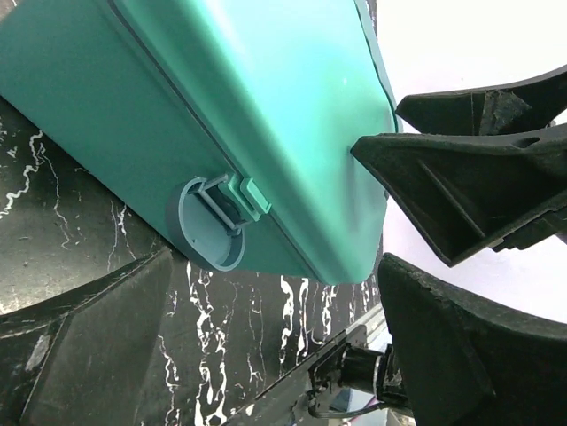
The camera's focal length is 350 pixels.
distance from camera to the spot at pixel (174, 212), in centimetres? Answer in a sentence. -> From the look of it, the spot at pixel (174, 212) is 14.3cm from the camera.
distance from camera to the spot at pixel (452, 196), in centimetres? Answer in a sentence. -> From the look of it, the spot at pixel (452, 196) is 16.5cm from the camera.
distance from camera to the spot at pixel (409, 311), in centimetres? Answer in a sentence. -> From the look of it, the spot at pixel (409, 311) is 11.2cm from the camera.
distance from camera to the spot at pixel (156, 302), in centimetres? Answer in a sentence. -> From the look of it, the spot at pixel (156, 302) is 13.1cm from the camera.
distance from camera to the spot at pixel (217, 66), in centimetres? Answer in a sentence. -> From the look of it, the spot at pixel (217, 66) is 11.6cm from the camera.
